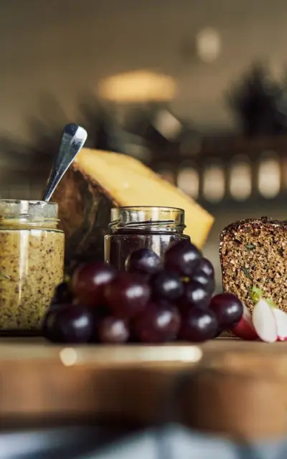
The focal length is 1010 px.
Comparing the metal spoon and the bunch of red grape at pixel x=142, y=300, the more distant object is the metal spoon.
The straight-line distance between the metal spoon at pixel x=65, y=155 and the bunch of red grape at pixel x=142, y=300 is 16.3 centimetres.
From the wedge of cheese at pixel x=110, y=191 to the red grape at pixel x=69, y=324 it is 22.1 centimetres.
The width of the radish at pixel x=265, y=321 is 1.3 centimetres.
